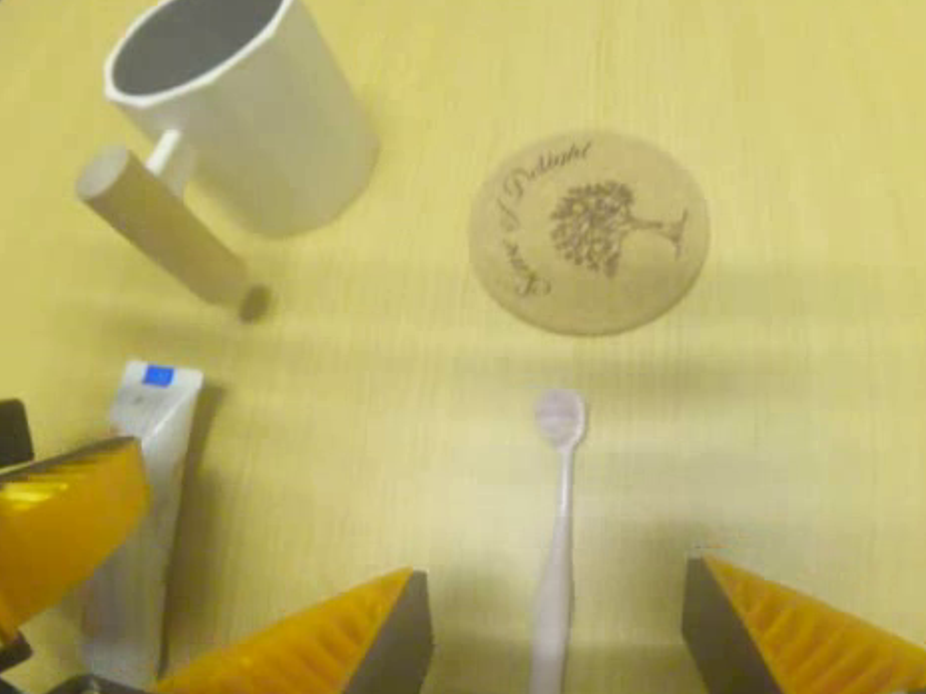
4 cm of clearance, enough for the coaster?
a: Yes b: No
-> b
